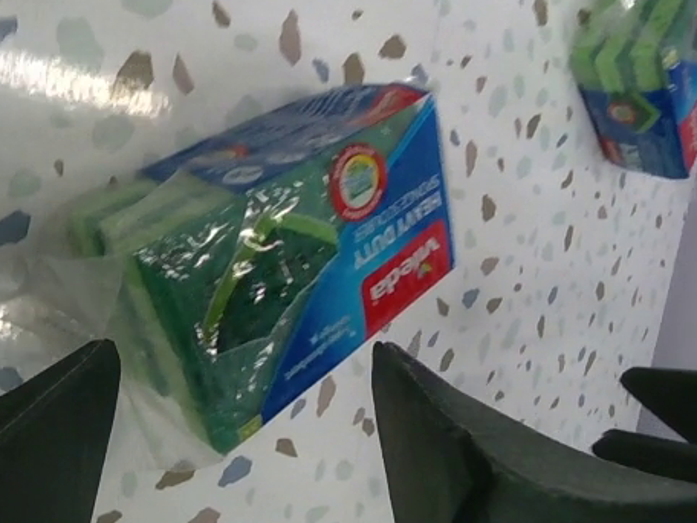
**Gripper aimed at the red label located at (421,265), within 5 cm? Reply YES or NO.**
NO

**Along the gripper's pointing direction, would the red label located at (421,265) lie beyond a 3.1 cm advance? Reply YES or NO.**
YES

